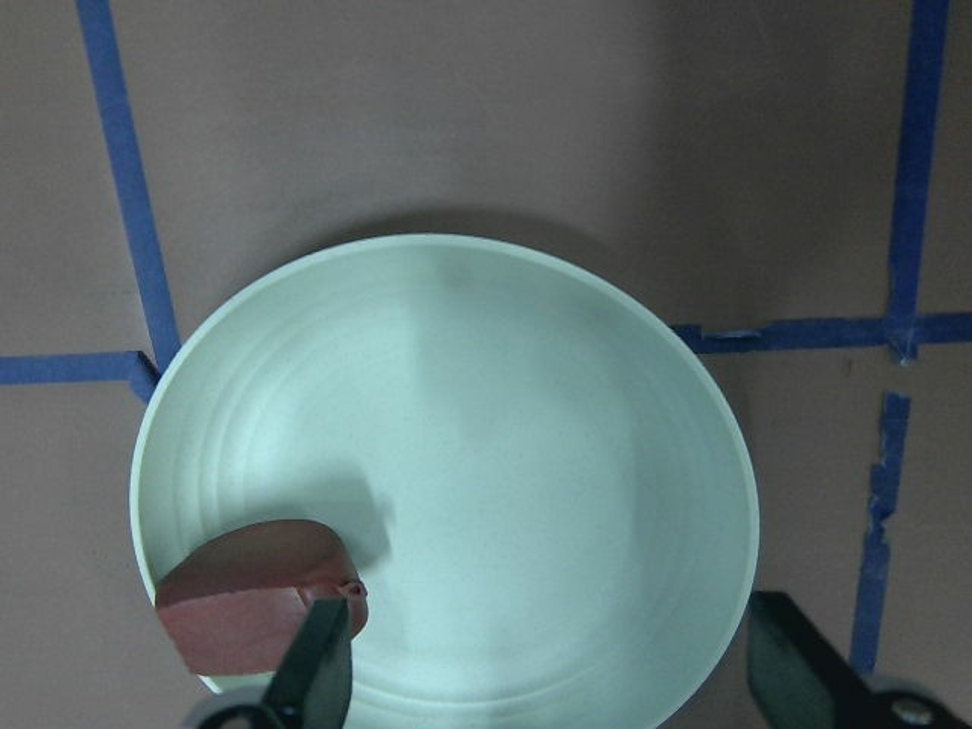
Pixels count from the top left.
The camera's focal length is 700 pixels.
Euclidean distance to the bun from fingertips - 4.0 inches
